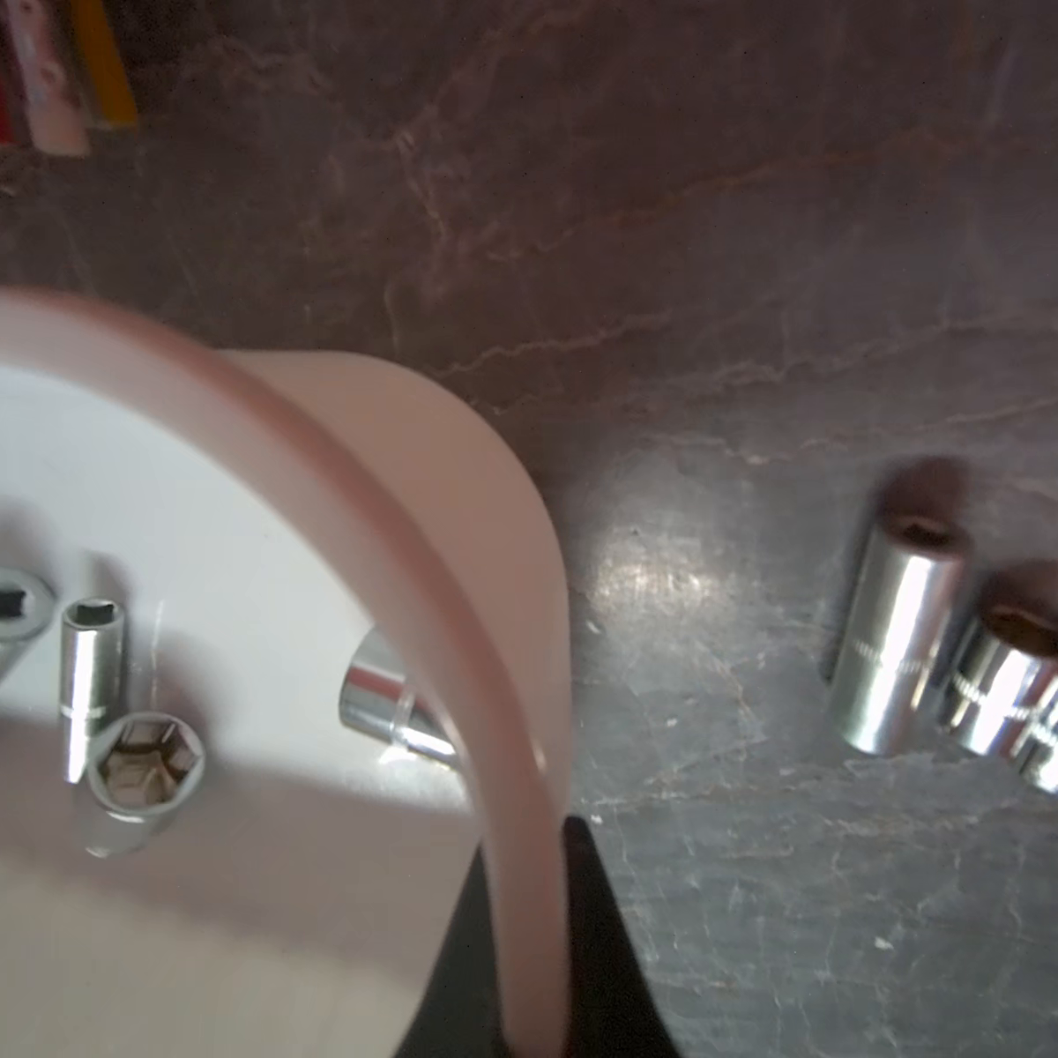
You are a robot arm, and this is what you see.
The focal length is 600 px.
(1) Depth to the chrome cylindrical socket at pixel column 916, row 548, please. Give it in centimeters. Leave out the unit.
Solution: 11
